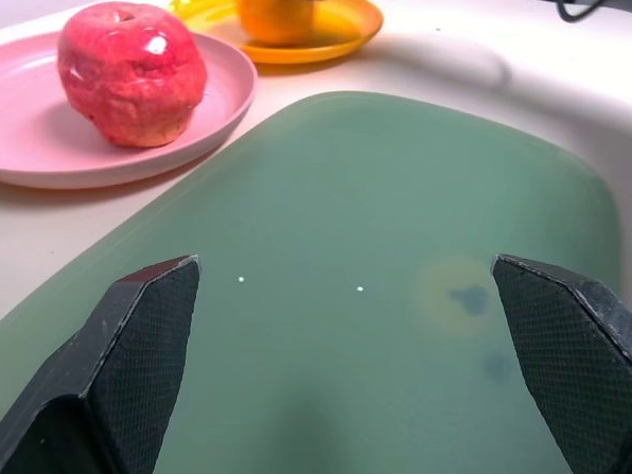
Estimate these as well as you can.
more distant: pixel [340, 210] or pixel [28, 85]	pixel [28, 85]
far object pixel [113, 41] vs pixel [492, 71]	pixel [492, 71]
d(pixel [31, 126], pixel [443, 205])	256 millimetres
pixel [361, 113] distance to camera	292 millimetres
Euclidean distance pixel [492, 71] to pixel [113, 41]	303 millimetres
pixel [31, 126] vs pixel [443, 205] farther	pixel [31, 126]
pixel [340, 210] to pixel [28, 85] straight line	246 millimetres
